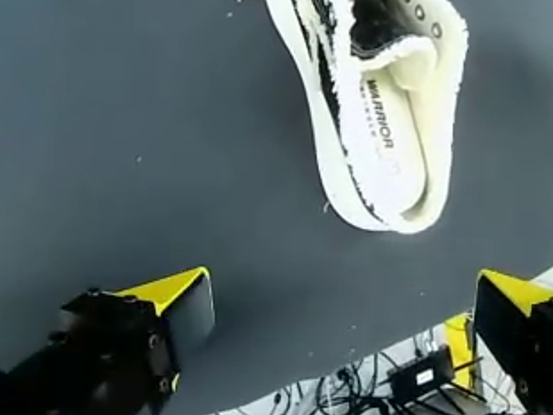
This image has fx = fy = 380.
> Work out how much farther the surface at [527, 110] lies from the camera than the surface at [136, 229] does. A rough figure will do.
That's about 6 centimeters.
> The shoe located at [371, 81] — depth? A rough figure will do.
The camera is 25 centimeters from the shoe located at [371, 81].
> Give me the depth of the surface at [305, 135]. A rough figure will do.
Around 27 centimeters.
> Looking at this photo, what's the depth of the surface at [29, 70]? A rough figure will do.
It's about 23 centimeters away.
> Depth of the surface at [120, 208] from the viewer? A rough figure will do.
I'd say 24 centimeters.
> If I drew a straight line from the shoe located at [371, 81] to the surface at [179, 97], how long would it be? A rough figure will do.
14 centimeters or so.
